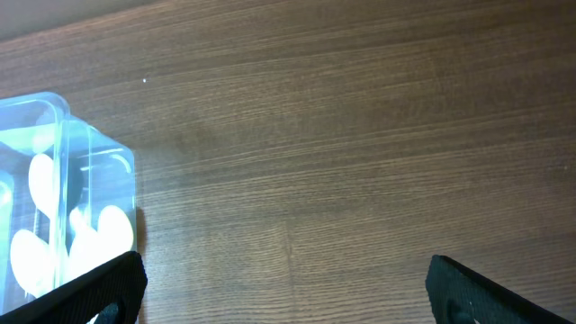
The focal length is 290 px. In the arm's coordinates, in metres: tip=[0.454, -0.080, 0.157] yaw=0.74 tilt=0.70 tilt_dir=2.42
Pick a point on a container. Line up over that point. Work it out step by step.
Container: pixel (67, 166)
Spot straight below the gripper: (303, 250)
Offset right in the image ≈ -0.163 m
Offset up in the image ≈ 0.056 m
Image right, in the arm's axes = (cos(yaw), sin(yaw)) = (cos(0.74), sin(0.74)) = (0.738, 0.674)
Image up, in the arm's axes = (-sin(yaw), cos(yaw)) = (-0.674, 0.738)
Move = offset right × image right + offset up × image up = -0.163 × (0.738, 0.674) + 0.056 × (-0.674, 0.738) = (-0.158, -0.069) m
Goal = tip + move = (0.454, -0.080) + (-0.158, -0.069) = (0.296, -0.149) m
Distance to move = √((-0.158)² + (-0.069)²) = 0.172 m
Already lined up (within 0.02 m)? 0.172 ≥ 0.02, so no
